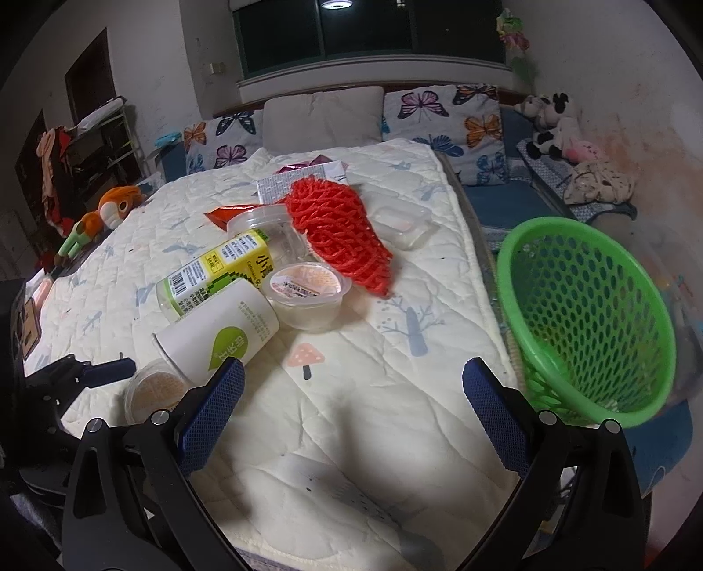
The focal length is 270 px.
farther target (the point at 412,458, the point at 260,176) - the point at 260,176
spatial distance the point at 218,110 to the point at 540,226 - 198.0 centimetres
measured depth of the point at 463,416 - 14.9 centimetres
